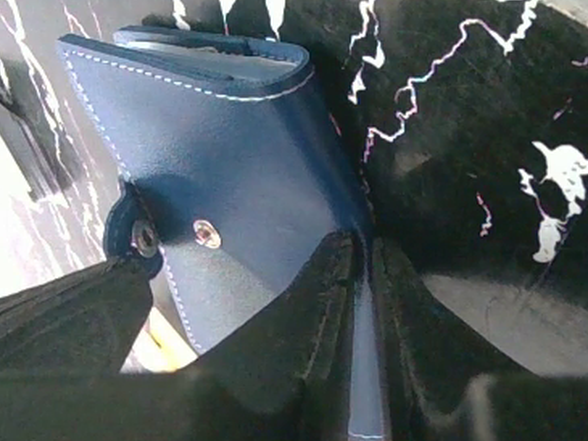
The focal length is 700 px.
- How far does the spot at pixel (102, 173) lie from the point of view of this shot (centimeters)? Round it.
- The spot at pixel (102, 173) sits about 29 cm away.
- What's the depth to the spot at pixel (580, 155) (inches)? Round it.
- Around 4 in.
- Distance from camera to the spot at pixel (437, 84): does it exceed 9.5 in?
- nope
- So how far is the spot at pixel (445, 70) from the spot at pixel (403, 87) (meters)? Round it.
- Around 0.01 m, point to point.
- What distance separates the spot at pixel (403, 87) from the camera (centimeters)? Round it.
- Depth: 12 cm.
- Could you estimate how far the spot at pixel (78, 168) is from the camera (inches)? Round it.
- It's 12 in away.
